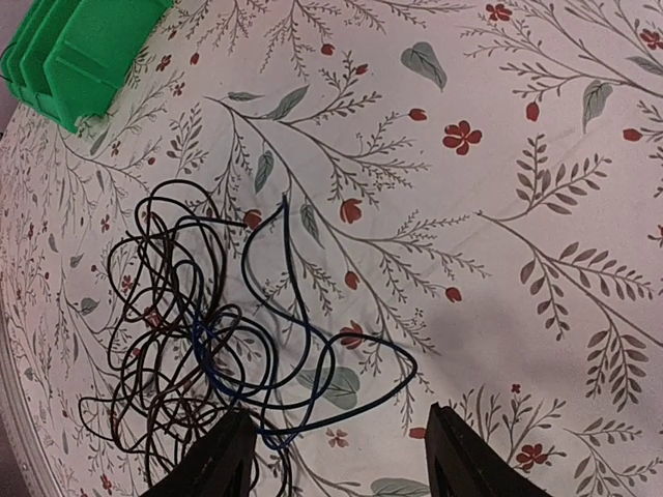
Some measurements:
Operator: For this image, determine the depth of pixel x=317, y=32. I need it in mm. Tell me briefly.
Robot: That's 183 mm.
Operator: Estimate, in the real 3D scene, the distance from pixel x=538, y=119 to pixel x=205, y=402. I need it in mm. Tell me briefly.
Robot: Roughly 220 mm in a straight line.
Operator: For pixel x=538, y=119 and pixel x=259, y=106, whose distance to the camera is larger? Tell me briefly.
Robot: Looks like pixel x=259, y=106.
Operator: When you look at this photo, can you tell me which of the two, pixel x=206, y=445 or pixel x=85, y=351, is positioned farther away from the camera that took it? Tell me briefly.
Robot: Pixel x=85, y=351 is further.
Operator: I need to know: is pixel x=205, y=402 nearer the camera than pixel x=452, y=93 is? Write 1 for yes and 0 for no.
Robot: 0
